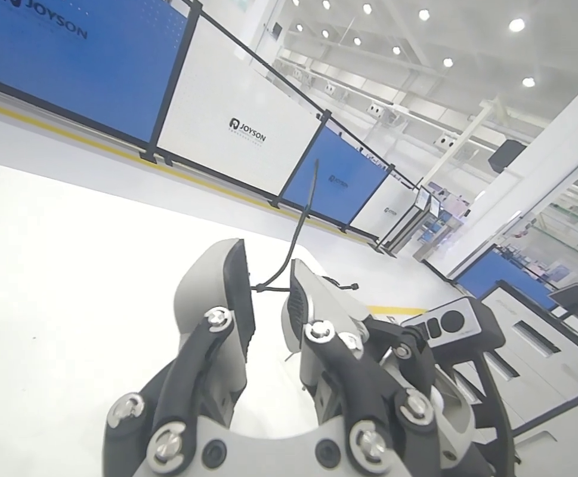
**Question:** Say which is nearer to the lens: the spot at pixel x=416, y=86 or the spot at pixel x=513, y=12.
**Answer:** the spot at pixel x=513, y=12

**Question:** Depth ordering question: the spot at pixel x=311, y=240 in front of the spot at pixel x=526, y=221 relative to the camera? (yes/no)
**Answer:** yes

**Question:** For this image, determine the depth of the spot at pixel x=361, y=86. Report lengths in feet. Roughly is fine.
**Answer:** 22ft

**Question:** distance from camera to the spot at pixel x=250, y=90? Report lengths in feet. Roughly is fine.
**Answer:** 7ft

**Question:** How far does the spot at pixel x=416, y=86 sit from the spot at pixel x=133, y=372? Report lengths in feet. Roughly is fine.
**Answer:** 25ft

